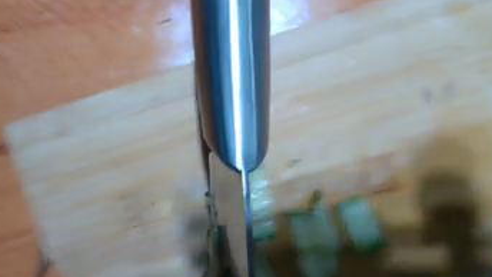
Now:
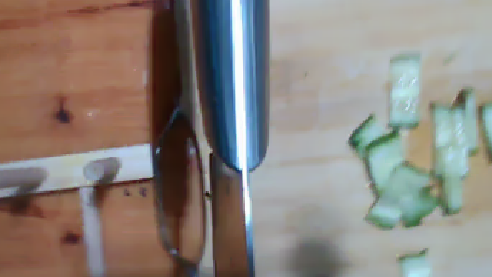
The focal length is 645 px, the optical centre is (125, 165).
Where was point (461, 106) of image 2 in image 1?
[315, 210]
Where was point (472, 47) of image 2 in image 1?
[319, 144]
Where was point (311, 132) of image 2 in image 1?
[169, 258]
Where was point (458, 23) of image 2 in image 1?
[299, 121]
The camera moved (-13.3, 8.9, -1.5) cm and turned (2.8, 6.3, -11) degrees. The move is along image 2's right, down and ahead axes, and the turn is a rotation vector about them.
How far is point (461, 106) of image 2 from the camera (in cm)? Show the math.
Same point in image 1: (315, 210)
Lens distortion: small
With the camera's turn undone = (315, 210) rotated by (-2.8, -6.3, 11) degrees = (227, 268)
Shift in x = 227 − 461 = -234 px
Pixels from centre = 227 − 125 = 102 px
Depth = (focal length × move right − pixels from centre × move ahead) ÷ shift = (645 × (-13.3) − 102 × (-1.5)) ÷ (-234) = (-8578.5 − (-153)) ÷ (-234) = -8425.5 ÷ (-234) = 36.0 cm
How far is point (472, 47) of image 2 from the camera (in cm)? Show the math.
Same point in image 1: (319, 144)
Lens distortion: small
With the camera's turn undone = (319, 144) rotated by (-2.8, -6.3, 11) degrees = (242, 205)
Shift in x = 242 − 472 = -230 px
Pixels from centre = 242 − 125 = 117 px
Depth = (focal length × move right − pixels from centre × move ahead) ÷ shift = (645 × (-13.3) − 117 × (-1.5)) ÷ (-230) = (-8578.5 − (-175.5)) ÷ (-230) = -8403 ÷ (-230) = 36.5 cm
